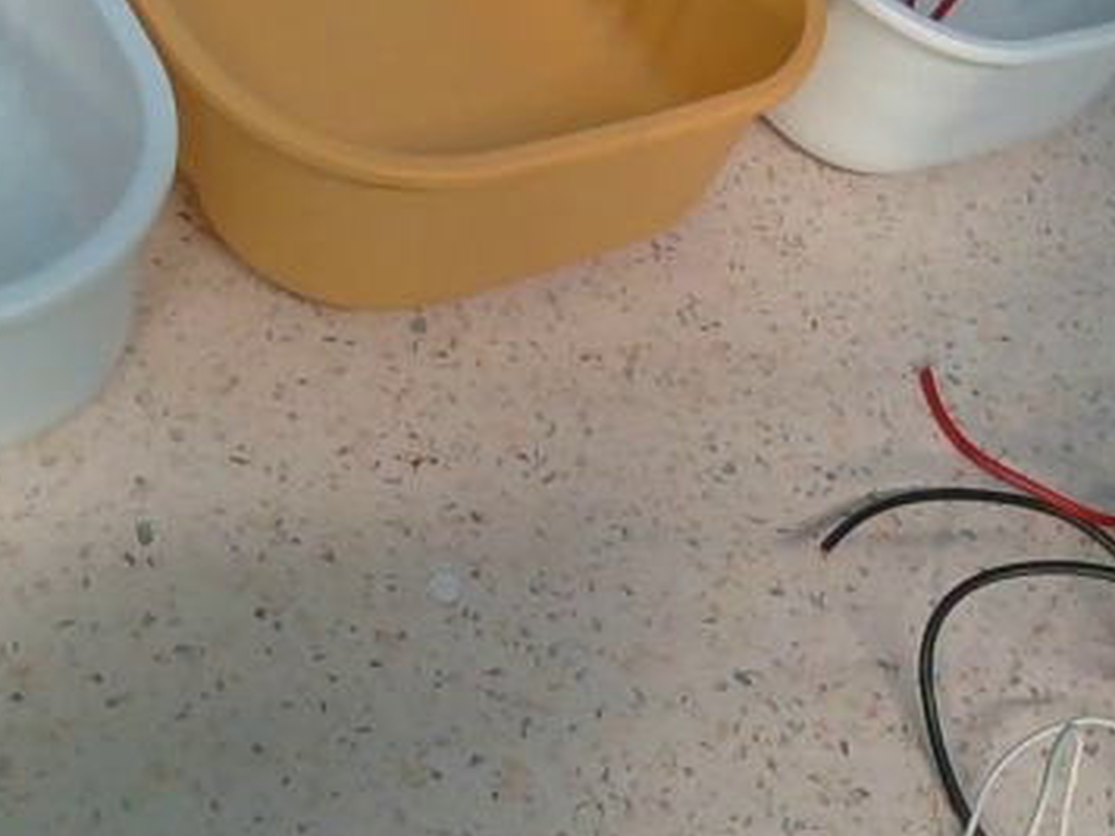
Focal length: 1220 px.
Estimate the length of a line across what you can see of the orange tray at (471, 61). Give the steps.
Physical size ≈ 14.0 cm
Edges: (173, 73), (803, 73)
Apparent size = 803 - 173 = 630 px
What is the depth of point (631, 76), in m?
0.354
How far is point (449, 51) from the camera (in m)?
0.338
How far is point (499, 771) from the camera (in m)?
0.260
